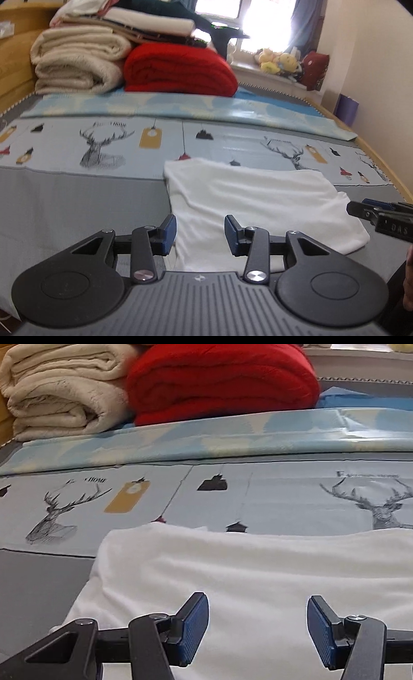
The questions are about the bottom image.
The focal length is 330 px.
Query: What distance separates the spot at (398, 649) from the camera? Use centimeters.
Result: I'd estimate 7.5 cm.
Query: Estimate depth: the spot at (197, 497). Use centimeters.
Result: About 61.5 cm.
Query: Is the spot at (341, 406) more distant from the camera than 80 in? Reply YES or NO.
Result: NO.
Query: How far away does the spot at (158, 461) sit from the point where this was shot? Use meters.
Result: 0.790 m, roughly.
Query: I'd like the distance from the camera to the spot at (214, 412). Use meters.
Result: I'd estimate 0.985 m.
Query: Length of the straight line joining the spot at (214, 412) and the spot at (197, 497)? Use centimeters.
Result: Roughly 46.0 cm in a straight line.
